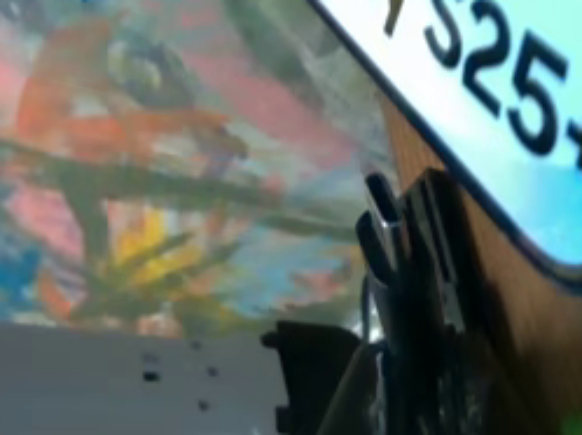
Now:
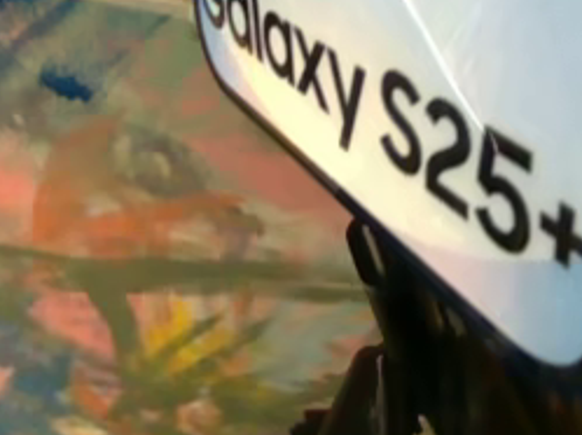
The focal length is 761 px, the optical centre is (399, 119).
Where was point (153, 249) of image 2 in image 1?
[134, 158]
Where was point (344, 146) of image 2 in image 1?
moved
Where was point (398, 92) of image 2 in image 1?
moved
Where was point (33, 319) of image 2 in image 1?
[7, 211]
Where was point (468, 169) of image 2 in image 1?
moved
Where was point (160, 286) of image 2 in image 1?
[136, 196]
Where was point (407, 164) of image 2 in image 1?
moved
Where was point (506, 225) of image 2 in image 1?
moved
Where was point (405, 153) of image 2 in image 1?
moved
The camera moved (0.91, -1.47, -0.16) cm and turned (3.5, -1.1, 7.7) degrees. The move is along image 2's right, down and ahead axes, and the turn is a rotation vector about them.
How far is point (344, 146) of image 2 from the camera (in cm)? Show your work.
Match in image 1: it moved, so can't triangulate
Estimated depth ≈ 7.0 cm
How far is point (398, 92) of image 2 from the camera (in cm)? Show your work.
Match in image 1: it moved, so can't triangulate
Estimated depth ≈ 6.0 cm
